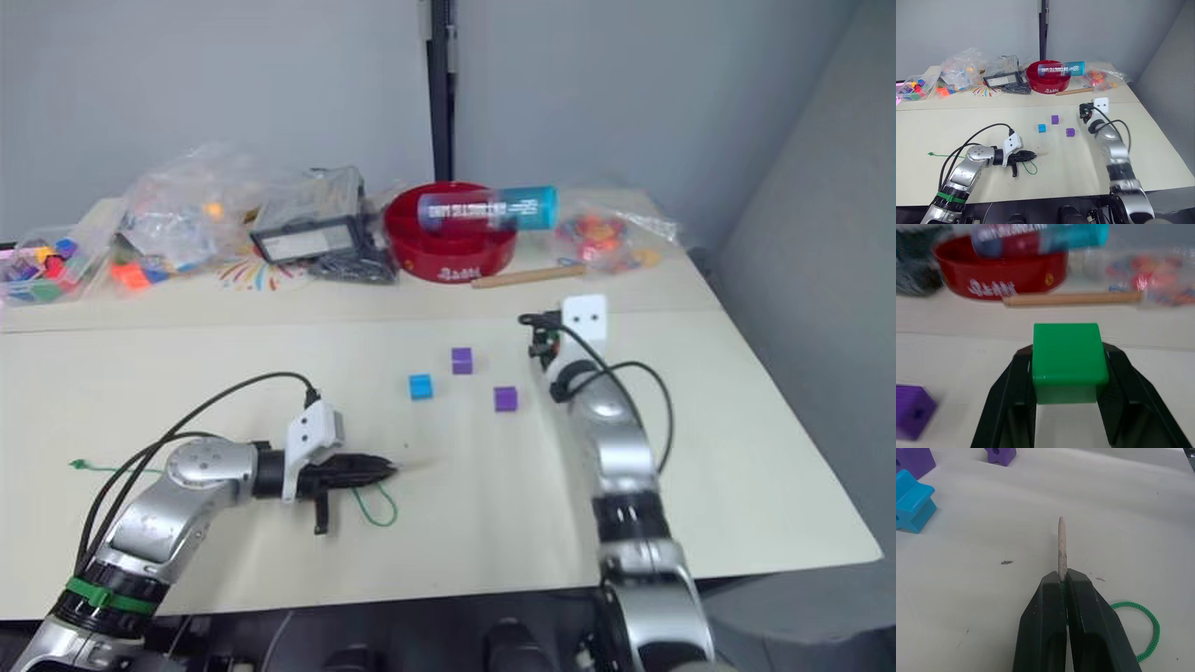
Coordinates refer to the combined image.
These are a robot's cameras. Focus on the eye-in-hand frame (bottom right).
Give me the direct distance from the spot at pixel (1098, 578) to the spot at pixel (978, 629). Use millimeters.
approximately 76 millimeters

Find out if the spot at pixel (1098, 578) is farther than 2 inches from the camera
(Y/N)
Y

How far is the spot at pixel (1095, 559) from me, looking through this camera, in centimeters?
approximately 12.5 centimeters

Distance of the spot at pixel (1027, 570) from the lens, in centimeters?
approximately 11.6 centimeters

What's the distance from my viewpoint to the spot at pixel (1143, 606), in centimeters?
approximately 10.8 centimeters

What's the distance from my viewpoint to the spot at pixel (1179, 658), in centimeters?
approximately 9.2 centimeters

